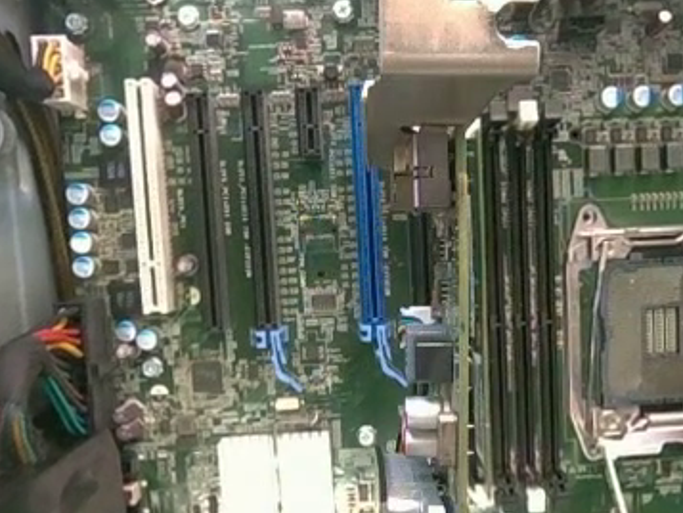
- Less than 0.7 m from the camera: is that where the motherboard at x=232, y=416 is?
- Yes.
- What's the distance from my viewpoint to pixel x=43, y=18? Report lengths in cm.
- 29.4 cm.
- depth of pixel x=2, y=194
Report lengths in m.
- 0.263 m.
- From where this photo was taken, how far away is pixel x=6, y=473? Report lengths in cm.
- 21.9 cm.
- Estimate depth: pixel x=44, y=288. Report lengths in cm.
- 28.5 cm.
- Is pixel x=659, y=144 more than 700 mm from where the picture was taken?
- No.
